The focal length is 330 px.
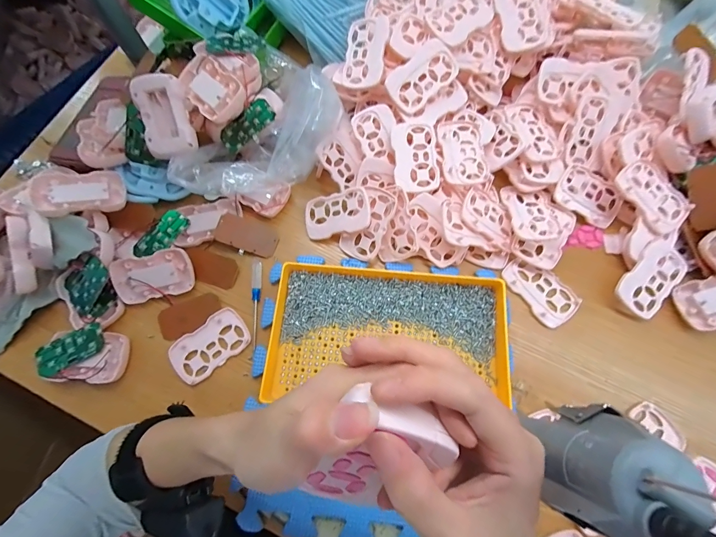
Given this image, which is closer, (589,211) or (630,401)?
(630,401)

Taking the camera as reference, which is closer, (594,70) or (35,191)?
(35,191)

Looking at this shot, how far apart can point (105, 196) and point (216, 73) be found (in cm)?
19.7

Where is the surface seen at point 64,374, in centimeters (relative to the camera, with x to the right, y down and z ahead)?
(-32.3, 11.7, 36.3)

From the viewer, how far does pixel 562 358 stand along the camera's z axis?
1.226 feet

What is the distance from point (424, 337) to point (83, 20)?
1.402 m

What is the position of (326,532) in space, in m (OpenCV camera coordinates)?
(-0.031, 0.260, 0.325)

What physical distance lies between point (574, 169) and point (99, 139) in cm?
58.5

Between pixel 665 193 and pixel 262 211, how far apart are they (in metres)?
0.488

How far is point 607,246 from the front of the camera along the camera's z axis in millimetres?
416

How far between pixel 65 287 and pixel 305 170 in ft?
1.049

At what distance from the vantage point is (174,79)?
1.225 feet

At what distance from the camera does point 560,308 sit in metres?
0.389

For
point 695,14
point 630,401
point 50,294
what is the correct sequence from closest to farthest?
point 630,401 < point 50,294 < point 695,14

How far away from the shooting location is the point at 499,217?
407 millimetres

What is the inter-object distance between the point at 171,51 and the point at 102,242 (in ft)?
0.872

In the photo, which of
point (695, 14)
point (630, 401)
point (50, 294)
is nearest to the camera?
point (630, 401)

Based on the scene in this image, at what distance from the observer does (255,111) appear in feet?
1.331

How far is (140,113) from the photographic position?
1.218ft

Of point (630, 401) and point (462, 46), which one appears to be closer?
point (630, 401)

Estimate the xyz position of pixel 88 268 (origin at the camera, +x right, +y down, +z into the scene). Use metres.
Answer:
(-0.308, 0.000, 0.376)

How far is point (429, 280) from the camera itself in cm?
37.6

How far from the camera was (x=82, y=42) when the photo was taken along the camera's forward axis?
105.3cm
